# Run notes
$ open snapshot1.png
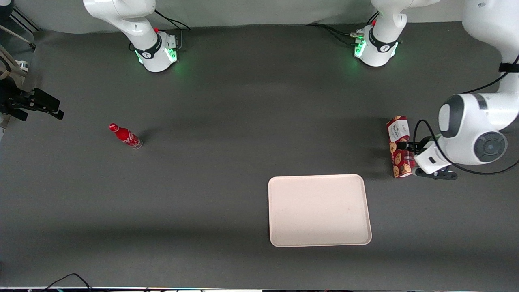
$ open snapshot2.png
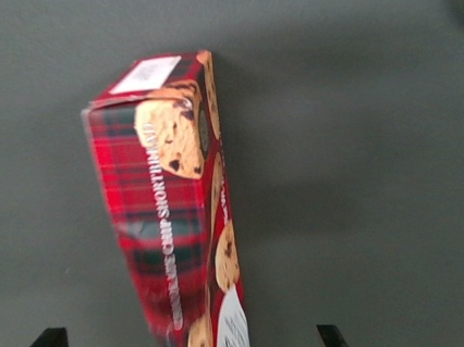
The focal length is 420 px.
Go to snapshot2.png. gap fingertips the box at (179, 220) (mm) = 43
